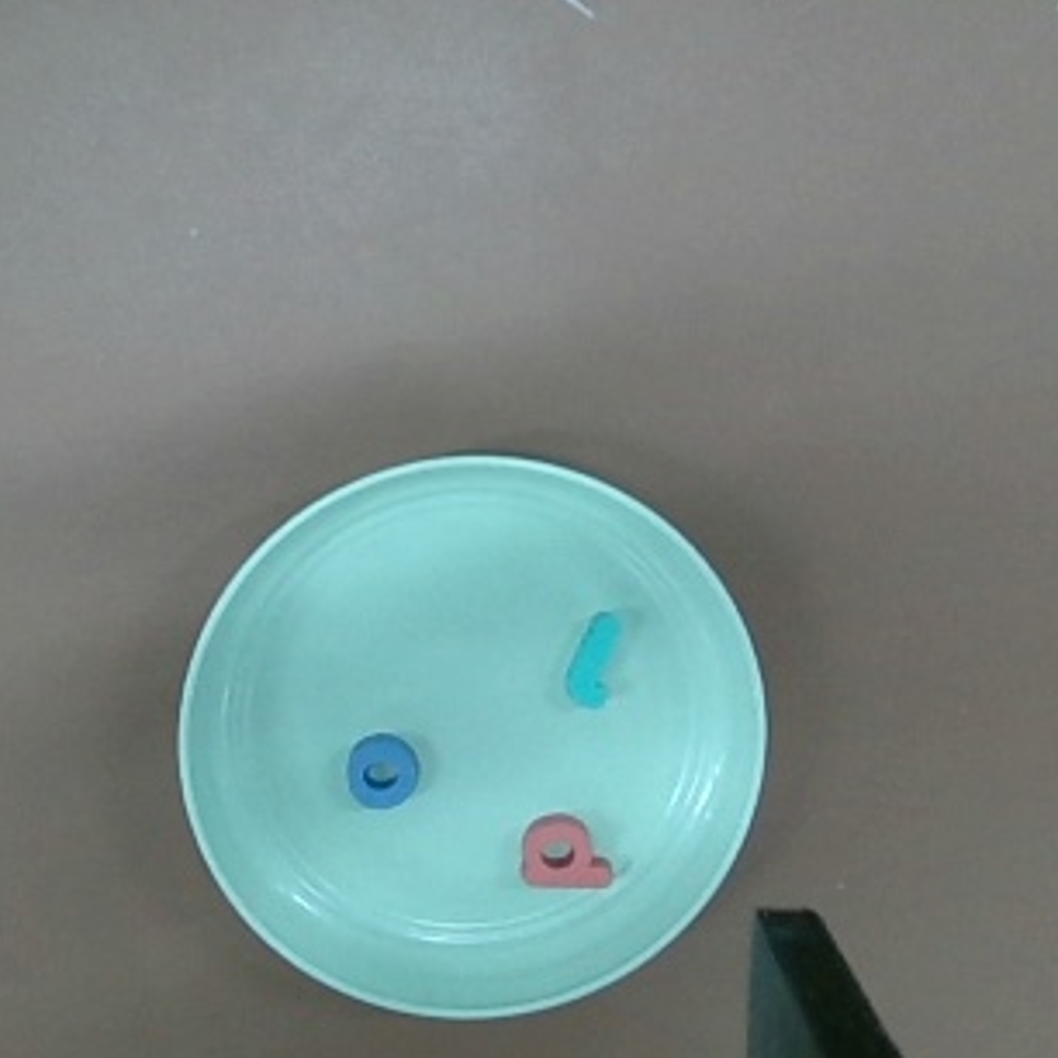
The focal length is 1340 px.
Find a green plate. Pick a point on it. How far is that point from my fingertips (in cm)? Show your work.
Where the fingertips would meet: pixel (358, 940), depth ≈ 16.4 cm
Green plate: pixel (427, 606), depth ≈ 46.6 cm
Ahead = object depth - fingertip depth = 46.6 - 16.4 = 30.2 cm
Right of the fingertips ≈ 0.5 cm
Down from the fingertips ≈ -0.2 cm
Distance = √(ahead² + right² + down²) = √(30.2² + 0.5² + (-0.2)²) = 30.2 cm
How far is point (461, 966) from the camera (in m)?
0.473
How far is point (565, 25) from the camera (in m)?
0.450
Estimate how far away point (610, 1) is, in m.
0.450
